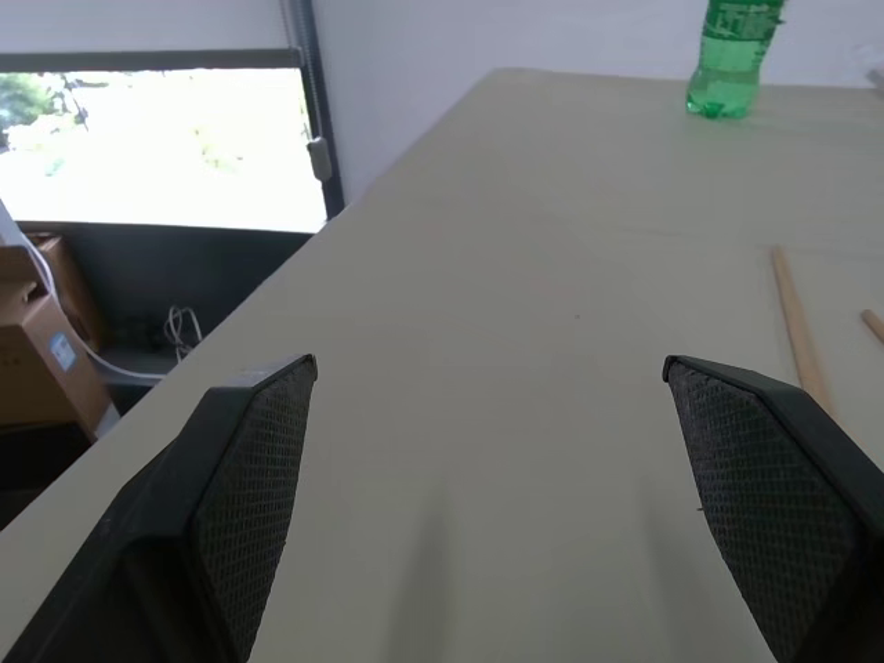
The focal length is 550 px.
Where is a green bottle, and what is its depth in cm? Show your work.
Location: (741, 26)
Opposite edges: (701, 48), (761, 63)
Size in pixels = sqrt((761 - 701)**2 + (63 - 48)**2) = 62 px
Physical size ~ 5.5 cm
Depth = focal length * physical size / size in pixels = 550 * 5.5 / 62 = 48.8 cm
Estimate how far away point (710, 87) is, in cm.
50.5
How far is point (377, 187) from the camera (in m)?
0.397
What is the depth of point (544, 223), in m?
0.346
